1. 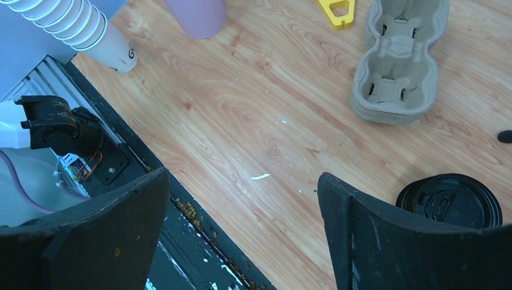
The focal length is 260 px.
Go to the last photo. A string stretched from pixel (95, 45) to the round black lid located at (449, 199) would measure 61.4 cm.
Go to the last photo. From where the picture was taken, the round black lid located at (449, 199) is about 31.3 cm away.
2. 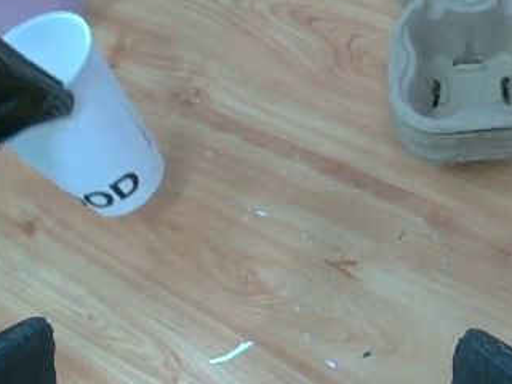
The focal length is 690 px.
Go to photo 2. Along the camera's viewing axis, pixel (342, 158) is 51.9 cm out.
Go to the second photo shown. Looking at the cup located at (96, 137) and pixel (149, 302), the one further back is pixel (149, 302).
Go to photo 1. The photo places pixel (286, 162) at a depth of 44.8 cm.
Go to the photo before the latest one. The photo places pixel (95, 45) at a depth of 47.8 cm.
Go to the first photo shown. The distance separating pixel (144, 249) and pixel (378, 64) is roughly 40.0 cm.
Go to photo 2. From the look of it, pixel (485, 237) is 46.6 cm from the camera.
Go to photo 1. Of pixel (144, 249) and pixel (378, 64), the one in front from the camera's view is pixel (144, 249).
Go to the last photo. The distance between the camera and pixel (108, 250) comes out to 54.1 cm.
